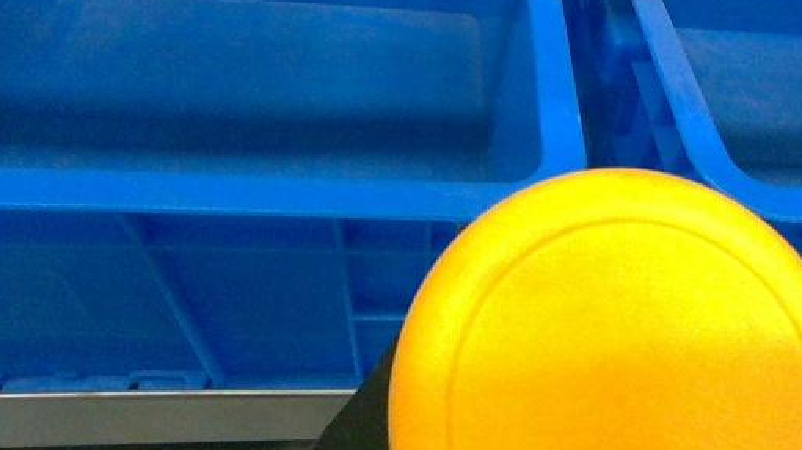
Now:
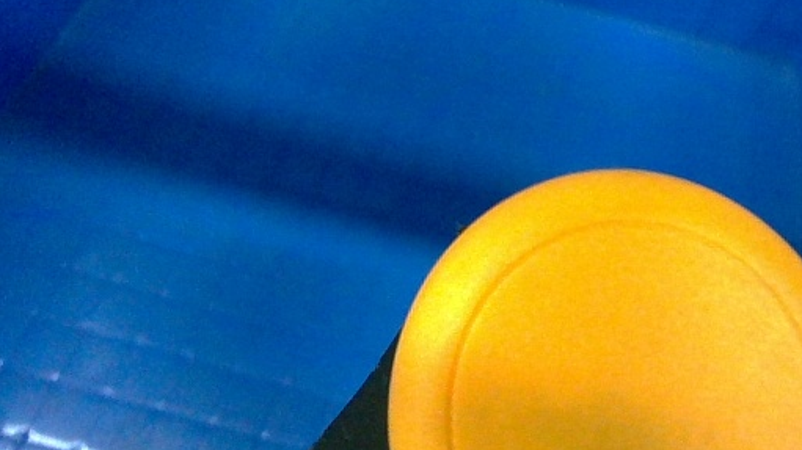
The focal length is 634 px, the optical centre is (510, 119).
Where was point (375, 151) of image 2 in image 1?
[160, 110]
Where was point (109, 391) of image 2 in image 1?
out of view
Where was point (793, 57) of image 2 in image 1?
[465, 7]
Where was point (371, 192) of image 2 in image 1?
[157, 135]
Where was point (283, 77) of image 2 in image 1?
[79, 76]
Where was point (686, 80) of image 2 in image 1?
[397, 36]
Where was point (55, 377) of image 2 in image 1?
out of view
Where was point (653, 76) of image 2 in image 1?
[373, 37]
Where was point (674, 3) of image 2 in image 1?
out of view
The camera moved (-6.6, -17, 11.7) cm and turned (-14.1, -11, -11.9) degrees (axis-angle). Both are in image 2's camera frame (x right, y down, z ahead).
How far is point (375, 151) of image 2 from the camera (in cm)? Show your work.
Match in image 1: (160, 110)
Lens distortion: small
Without the rotation = (160, 110) rotated by (14.1, 11, 11.9) degrees = (318, -100)
Shift in y = -100 - 151 = -251 px
Pixels from centre = -100 - 119 = -219 px
Depth = (focal length * move down - pixels from centre * move ahead) / shift = (634 * (-17) - (-219) * 11.7) / (-251) = (-10778 - (-2562.3)) / (-251) = -8215.7 / (-251) = 32.7 cm
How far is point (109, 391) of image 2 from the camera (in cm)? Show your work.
Match in image 1: out of view, so can't triangulate
Estimated depth ≈ 26.0 cm
